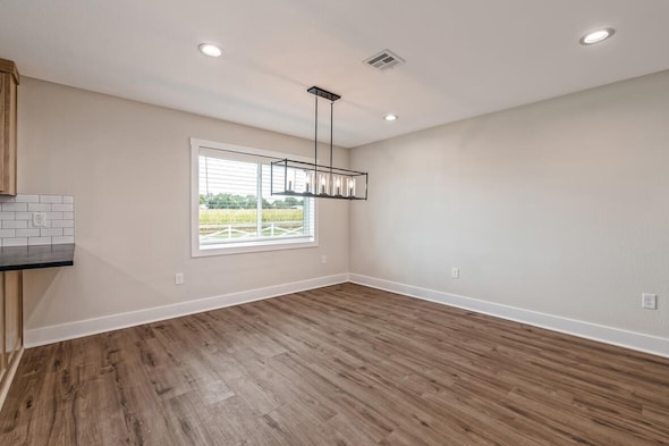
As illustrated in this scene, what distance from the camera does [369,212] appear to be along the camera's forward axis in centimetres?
524

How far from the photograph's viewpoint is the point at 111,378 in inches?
90.1

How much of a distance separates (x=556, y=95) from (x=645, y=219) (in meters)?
1.52

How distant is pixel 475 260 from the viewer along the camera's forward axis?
150 inches

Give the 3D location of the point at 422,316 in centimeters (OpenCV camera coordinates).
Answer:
(112, 118, 364)

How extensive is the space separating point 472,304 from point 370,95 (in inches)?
116

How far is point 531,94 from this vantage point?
10.2 ft

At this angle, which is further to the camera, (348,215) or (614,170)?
(348,215)

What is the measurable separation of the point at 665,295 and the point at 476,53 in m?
2.75

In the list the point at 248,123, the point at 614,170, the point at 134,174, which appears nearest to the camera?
the point at 614,170

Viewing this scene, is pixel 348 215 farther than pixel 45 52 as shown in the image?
Yes

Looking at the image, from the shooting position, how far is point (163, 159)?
3592 mm

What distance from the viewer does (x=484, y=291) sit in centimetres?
374

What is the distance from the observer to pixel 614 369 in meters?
2.32

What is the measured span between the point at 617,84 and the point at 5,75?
5.49m

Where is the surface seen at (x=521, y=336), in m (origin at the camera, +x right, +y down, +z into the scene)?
(1.97, 1.20, 2.99)

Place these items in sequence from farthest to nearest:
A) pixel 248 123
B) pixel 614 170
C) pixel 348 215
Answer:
pixel 348 215 → pixel 248 123 → pixel 614 170

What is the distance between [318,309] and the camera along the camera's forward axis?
392 cm

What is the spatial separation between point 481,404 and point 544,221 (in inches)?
90.1

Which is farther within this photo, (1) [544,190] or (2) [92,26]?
(1) [544,190]

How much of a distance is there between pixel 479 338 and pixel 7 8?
14.7 ft

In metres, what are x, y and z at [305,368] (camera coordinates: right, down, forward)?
(-0.24, 1.21, 2.42)

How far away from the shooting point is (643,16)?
6.07 ft
